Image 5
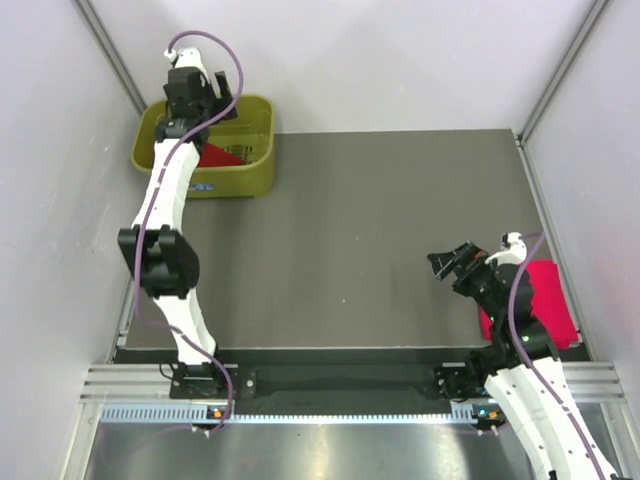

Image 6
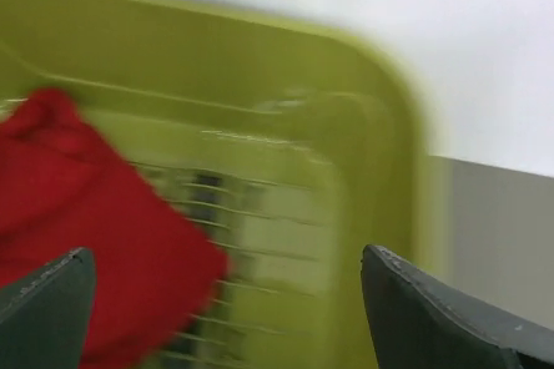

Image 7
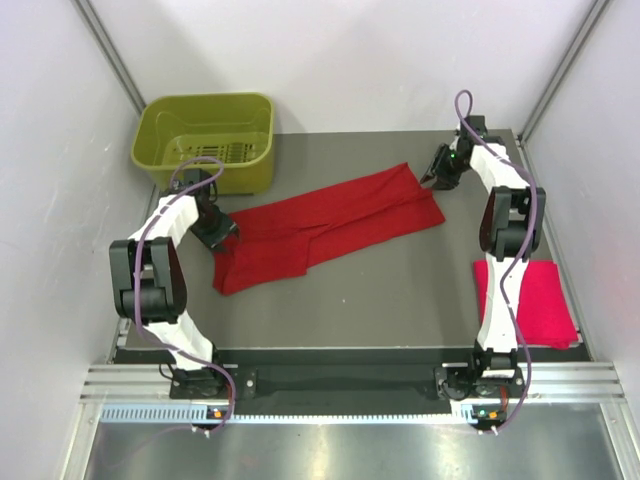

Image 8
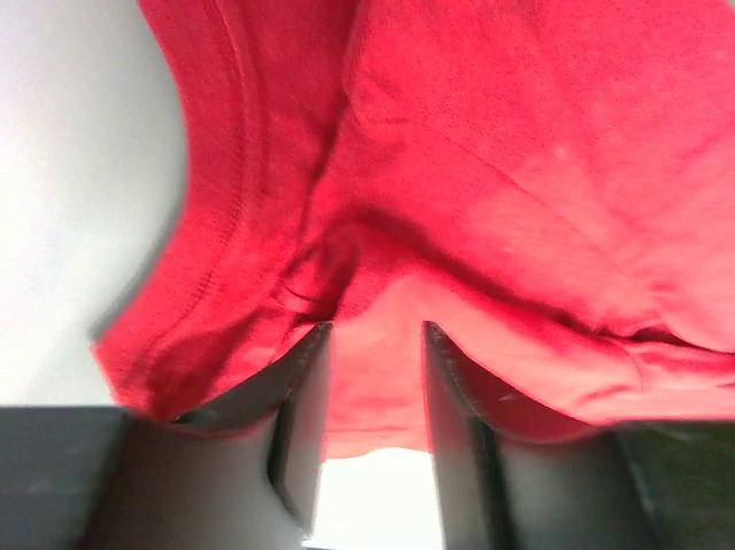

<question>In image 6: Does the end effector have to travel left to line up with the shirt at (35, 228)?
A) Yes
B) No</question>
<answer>A</answer>
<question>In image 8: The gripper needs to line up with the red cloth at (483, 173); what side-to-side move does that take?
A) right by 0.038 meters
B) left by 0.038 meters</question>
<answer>A</answer>
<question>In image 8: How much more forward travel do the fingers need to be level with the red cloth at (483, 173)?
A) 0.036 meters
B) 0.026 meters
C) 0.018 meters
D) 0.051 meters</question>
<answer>D</answer>
